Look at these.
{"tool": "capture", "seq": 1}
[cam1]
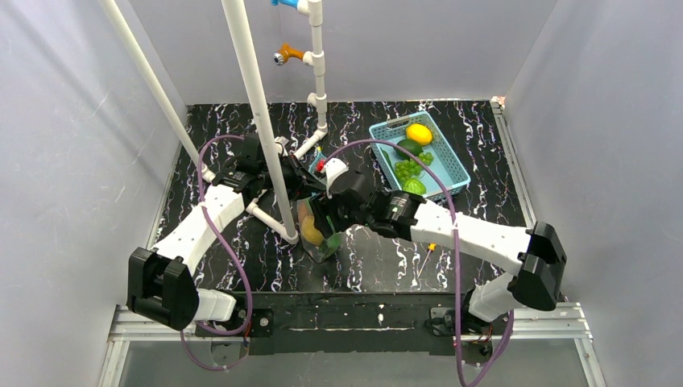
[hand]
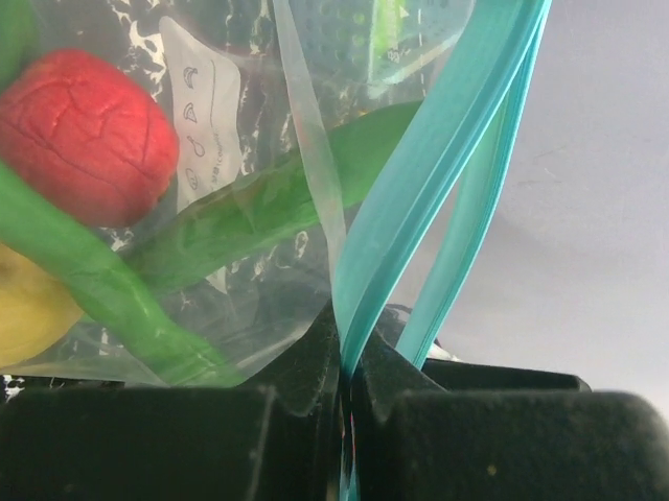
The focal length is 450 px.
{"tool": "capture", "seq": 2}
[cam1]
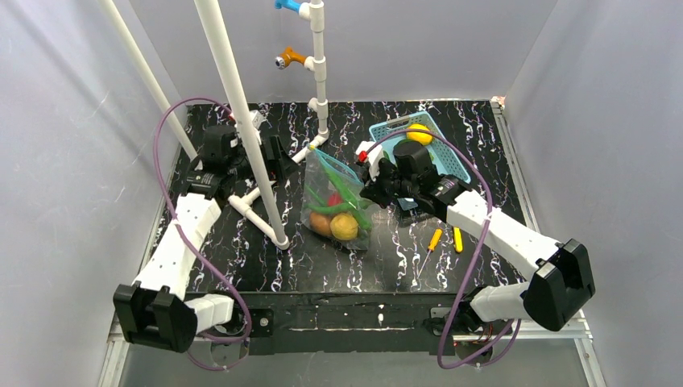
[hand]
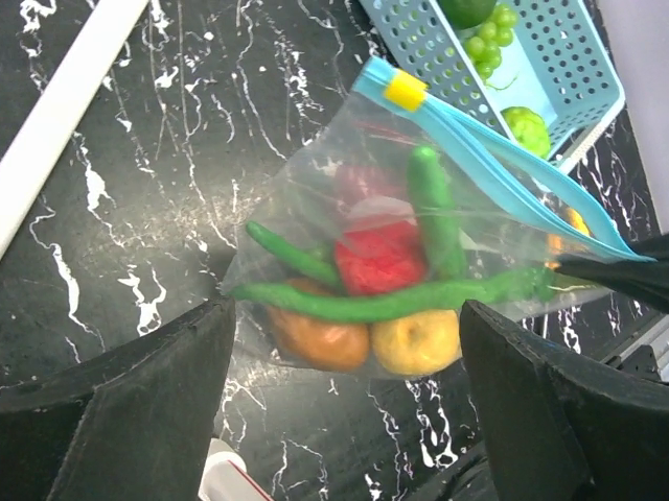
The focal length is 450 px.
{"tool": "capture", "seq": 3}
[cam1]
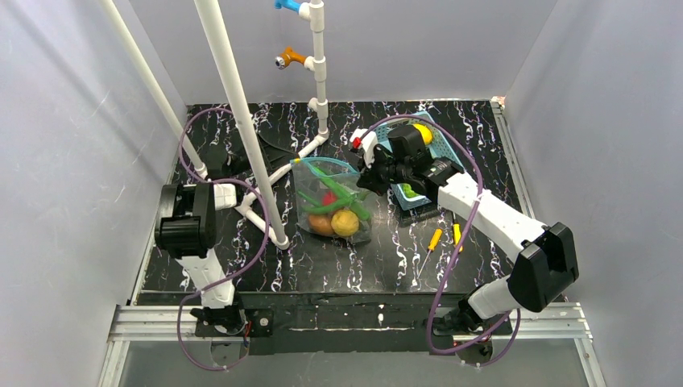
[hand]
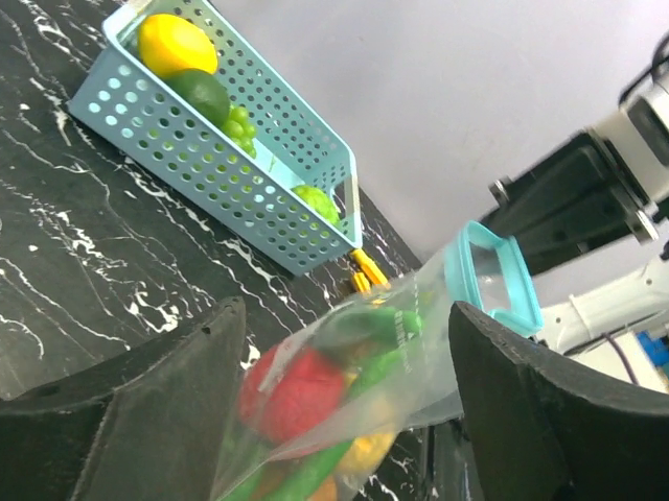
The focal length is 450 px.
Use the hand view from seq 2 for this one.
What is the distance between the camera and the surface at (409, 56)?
44.0 centimeters

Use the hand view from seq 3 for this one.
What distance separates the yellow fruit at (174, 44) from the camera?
45.8 centimeters

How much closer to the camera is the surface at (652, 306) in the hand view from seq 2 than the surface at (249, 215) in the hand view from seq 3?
17.3 centimeters

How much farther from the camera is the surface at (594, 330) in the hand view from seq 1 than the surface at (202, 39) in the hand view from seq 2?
35.4 centimeters

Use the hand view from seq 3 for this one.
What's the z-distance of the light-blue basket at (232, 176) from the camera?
41.7 centimeters

